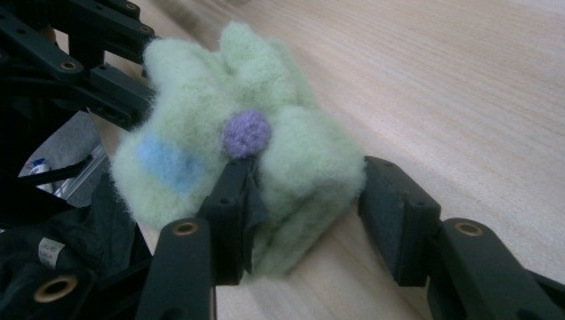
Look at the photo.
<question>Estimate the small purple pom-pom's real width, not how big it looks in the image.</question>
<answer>1.5 centimeters.</answer>
